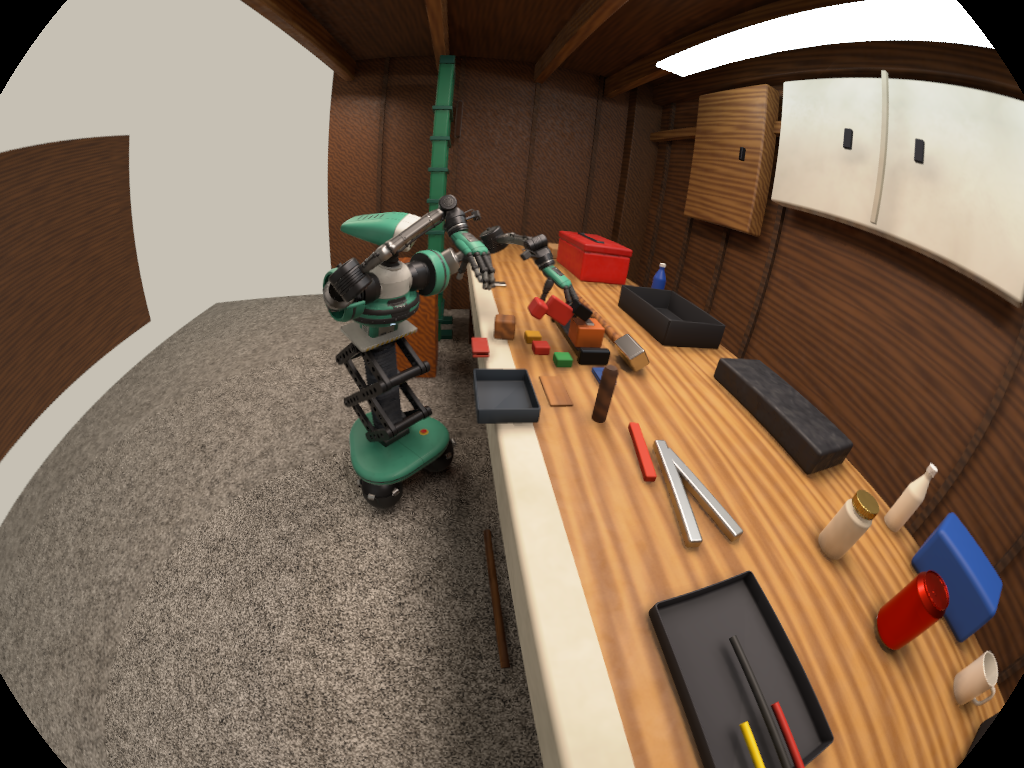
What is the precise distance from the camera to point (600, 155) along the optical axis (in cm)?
330.7

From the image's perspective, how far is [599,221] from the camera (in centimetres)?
373.0

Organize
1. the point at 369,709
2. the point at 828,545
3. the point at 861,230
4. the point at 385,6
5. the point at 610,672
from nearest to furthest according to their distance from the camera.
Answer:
the point at 610,672, the point at 828,545, the point at 369,709, the point at 861,230, the point at 385,6

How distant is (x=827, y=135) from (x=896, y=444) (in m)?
1.723

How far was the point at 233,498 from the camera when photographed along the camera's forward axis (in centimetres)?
146.0

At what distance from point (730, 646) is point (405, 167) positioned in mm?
4103

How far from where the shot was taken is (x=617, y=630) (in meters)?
0.395

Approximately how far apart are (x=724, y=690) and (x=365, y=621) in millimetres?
1303

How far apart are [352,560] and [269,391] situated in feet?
5.647

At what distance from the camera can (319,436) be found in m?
2.002

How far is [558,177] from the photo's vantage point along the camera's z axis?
11.181 feet

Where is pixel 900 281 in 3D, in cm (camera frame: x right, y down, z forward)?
(200.8, -53.0, 97.1)

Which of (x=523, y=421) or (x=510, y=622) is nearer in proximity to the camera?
(x=523, y=421)

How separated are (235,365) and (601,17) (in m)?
3.969

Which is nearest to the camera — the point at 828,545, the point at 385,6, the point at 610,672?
the point at 610,672

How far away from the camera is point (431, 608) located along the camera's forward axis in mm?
1208

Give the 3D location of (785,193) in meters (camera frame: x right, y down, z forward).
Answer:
(1.693, -1.179, 1.506)

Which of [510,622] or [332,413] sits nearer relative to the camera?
[510,622]

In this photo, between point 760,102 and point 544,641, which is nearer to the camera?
point 544,641

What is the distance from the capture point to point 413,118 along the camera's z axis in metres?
2.847

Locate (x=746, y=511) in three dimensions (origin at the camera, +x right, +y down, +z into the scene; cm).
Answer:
(48.1, 26.1, 58.4)

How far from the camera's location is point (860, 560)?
429 mm

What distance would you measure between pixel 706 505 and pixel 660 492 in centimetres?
9.8
